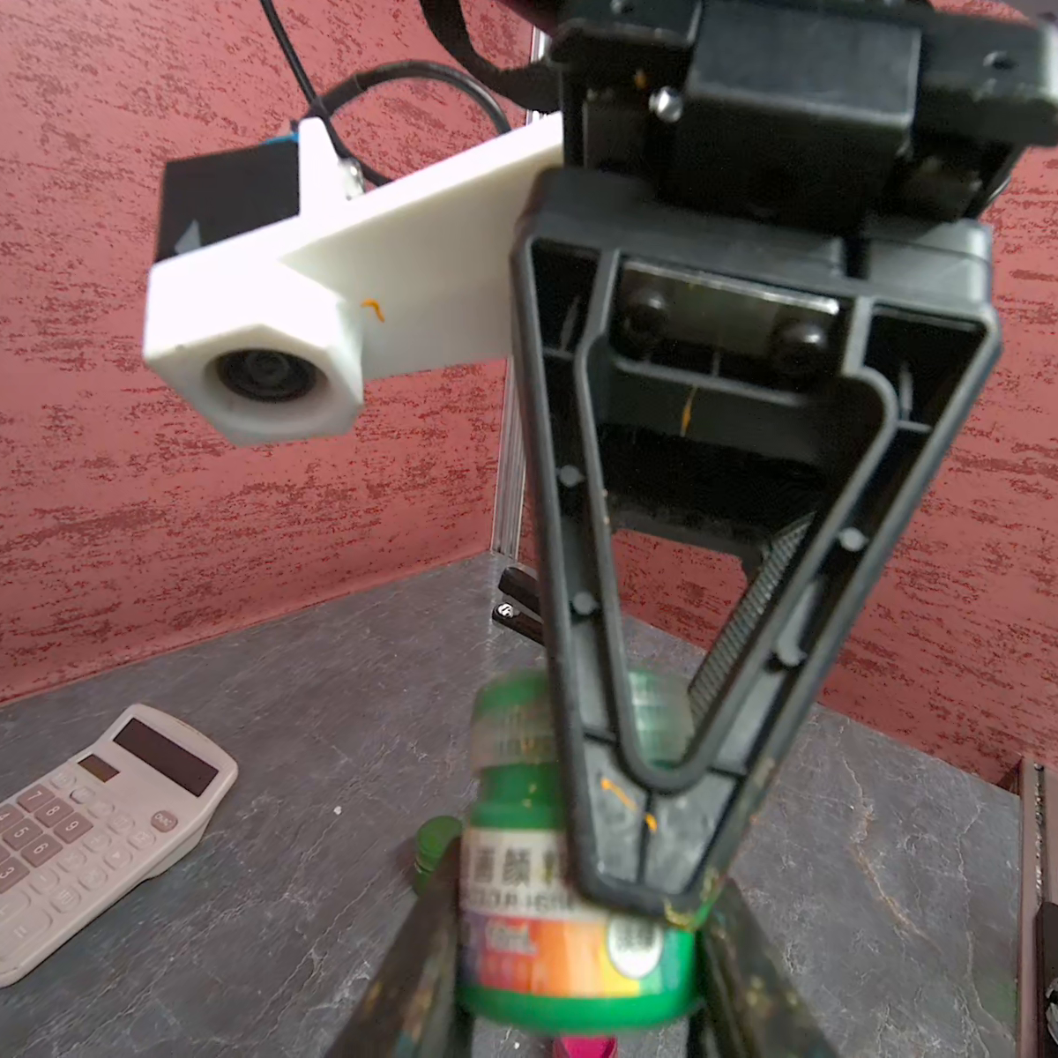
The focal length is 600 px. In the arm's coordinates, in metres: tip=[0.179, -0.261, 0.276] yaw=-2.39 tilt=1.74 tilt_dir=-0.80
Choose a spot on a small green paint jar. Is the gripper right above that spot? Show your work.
Small green paint jar: at (544, 952)
Going straight down, the gripper lands at: (577, 860)
Gap right in the picture ≈ -0.005 m
Gap up in the picture ≈ -0.026 m
Picture right, in the arm's axes = (cos(yaw), sin(yaw)) = (cos(-2.39), sin(-2.39)) = (-0.731, -0.683)
Picture up, in the arm's axes = (-sin(yaw), cos(yaw)) = (0.683, -0.731)
Move = gap right × picture right + gap up × picture up = -0.005 × (-0.731, -0.683) + (-0.026) × (0.683, -0.731) = (-0.014, 0.022) m
New position = tip + move = (0.179, -0.261) + (-0.014, 0.022) = (0.165, -0.239) m
Distance to move = √((-0.014)² + 0.022²) = 0.026 m
Lined up (within 0.02 m)? 0.026 ≥ 0.02, so no
